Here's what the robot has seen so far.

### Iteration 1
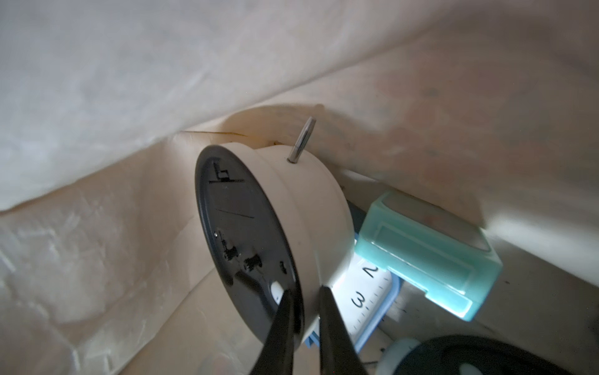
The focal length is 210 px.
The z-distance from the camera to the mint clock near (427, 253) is 4 in.
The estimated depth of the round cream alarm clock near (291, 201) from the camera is 4 in.
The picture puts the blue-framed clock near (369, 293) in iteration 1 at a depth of 6 in.

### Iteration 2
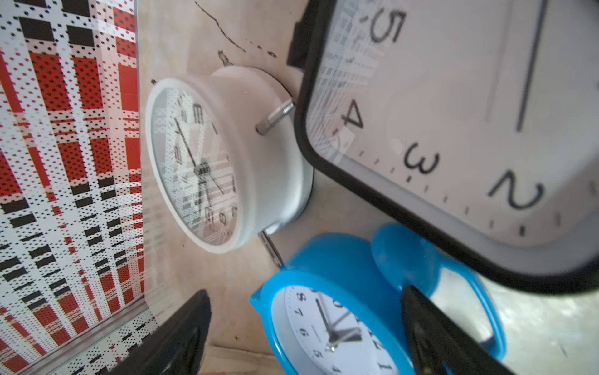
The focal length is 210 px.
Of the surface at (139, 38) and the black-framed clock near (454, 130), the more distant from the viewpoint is the surface at (139, 38).
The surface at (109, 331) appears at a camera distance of 23 in.
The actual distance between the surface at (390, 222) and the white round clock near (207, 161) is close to 4 in.
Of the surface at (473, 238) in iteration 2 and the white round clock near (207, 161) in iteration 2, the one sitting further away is the white round clock near (207, 161) in iteration 2.

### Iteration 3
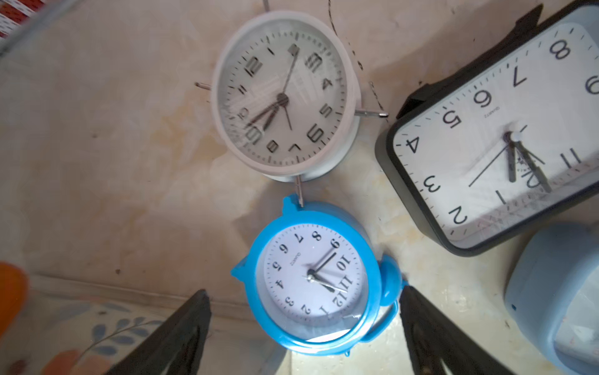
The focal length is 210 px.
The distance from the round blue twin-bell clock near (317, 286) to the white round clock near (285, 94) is 6 in.
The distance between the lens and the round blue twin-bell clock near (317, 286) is 7 in.

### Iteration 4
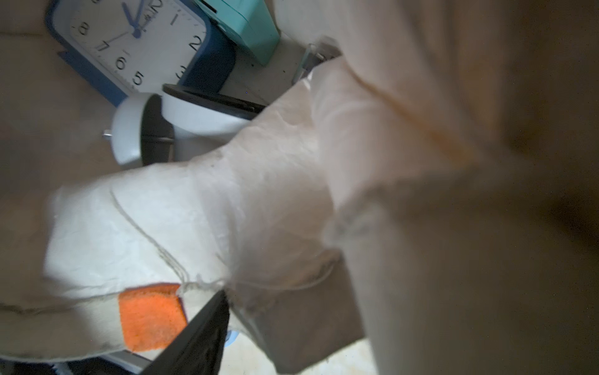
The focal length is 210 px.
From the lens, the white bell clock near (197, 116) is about 4 in away.
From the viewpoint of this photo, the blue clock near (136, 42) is 8 in away.
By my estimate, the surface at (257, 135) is 3 in from the camera.
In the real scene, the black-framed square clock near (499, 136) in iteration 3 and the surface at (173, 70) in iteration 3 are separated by 11 in, point to point.
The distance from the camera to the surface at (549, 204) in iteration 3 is 5 in.
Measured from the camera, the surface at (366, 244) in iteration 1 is 5 in away.
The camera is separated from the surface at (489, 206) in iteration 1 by 5 in.
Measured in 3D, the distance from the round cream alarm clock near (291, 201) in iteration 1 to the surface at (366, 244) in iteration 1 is 2 in.
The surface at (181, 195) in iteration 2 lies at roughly 6 in from the camera.
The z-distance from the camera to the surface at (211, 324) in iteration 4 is 3 in.
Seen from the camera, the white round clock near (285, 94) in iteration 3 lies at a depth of 6 in.
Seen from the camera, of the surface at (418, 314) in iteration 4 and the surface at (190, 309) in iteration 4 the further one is the surface at (190, 309) in iteration 4.
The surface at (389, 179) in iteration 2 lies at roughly 3 in from the camera.
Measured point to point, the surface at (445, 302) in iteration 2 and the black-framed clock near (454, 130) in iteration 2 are 4 in apart.
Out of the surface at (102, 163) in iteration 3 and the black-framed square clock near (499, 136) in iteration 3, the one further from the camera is the surface at (102, 163) in iteration 3.
